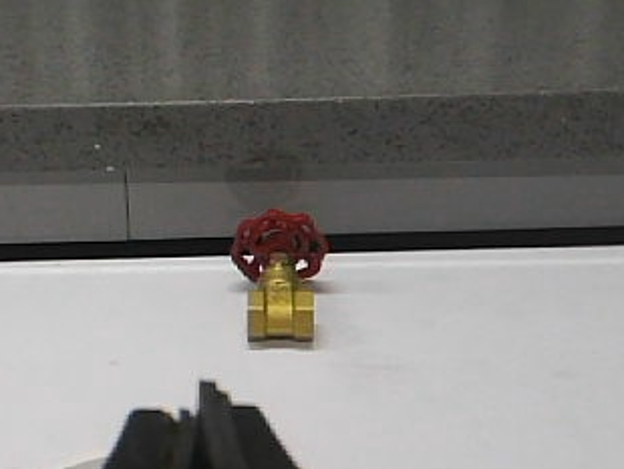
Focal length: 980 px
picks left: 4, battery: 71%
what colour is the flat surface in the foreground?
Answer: The flat surface is white.
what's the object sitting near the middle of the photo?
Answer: A valve with a round handwheel
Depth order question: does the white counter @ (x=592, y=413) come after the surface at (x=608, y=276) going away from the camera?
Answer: nope
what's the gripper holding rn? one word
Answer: Nothing
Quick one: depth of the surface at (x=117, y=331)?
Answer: ~506 millimetres
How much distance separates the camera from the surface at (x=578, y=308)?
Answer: ~537 millimetres
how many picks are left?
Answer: 4 picks
